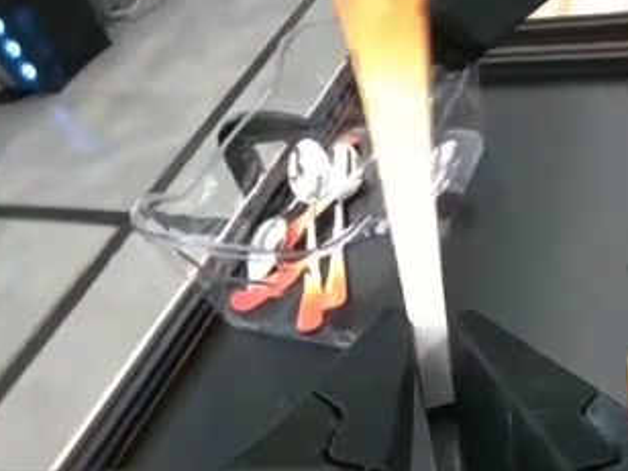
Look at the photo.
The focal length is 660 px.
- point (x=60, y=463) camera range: 429 millimeters
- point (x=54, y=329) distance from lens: 1960 millimeters
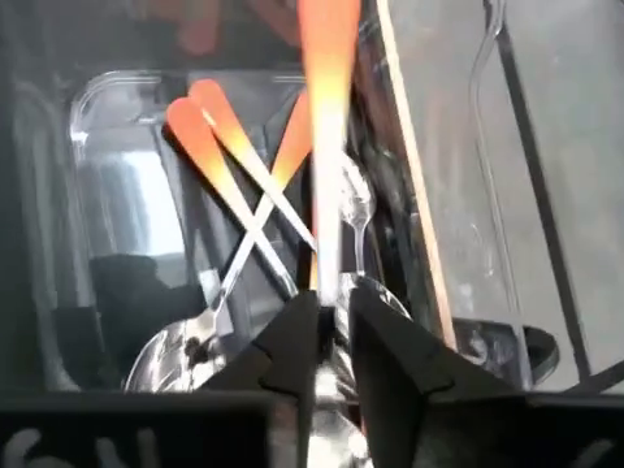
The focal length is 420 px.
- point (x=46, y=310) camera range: 179 millimeters
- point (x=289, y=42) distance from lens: 254 millimeters
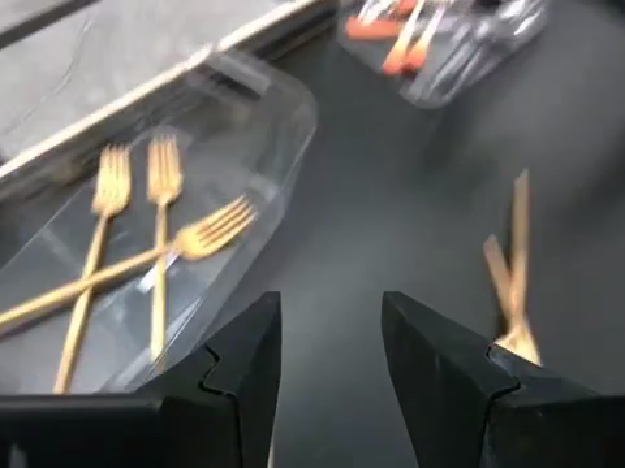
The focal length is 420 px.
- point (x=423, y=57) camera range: 431 millimeters
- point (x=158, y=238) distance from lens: 315 millimeters
